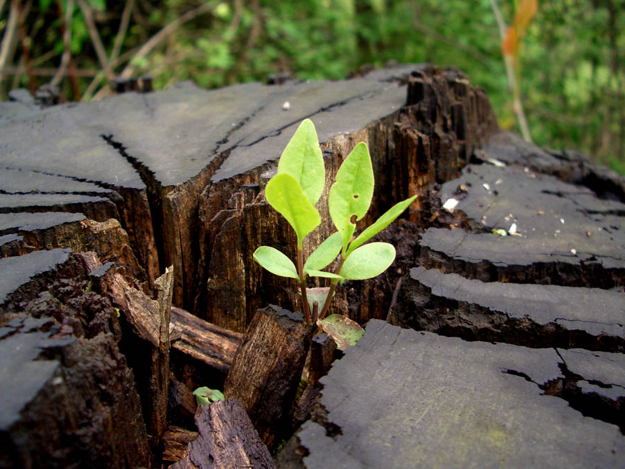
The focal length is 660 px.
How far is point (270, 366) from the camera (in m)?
0.311
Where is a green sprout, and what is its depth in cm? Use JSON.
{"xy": [342, 212], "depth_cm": 30.3}
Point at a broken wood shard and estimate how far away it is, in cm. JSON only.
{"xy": [161, 359], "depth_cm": 31.0}
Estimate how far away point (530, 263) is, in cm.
33.3
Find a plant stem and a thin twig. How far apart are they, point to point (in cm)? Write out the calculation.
Plant stem: at (303, 285), depth ≈ 31.0 cm
Thin twig: at (394, 298), depth ≈ 33.9 cm
Difference in the image plane ≈ 4.7 cm
Depth difference = 33.9 − 31.0 = 2.9 cm
Distance = √(difference in the image plane² + depth difference²) = √(4.7² + 2.9²) = 5.5 cm
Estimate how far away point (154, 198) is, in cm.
35.5
